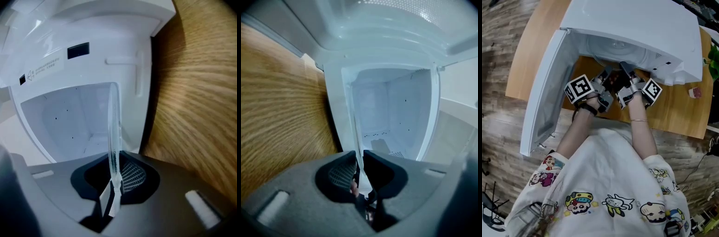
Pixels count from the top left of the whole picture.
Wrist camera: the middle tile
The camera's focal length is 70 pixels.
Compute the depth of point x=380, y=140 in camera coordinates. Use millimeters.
approximately 339 millimeters
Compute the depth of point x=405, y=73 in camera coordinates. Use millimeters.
approximately 145 millimeters
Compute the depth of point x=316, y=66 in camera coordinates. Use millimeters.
approximately 75 millimeters
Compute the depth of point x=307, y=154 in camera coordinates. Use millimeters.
approximately 67 millimeters
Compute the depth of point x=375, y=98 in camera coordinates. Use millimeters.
approximately 342 millimeters
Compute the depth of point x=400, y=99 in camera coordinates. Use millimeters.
approximately 241 millimeters
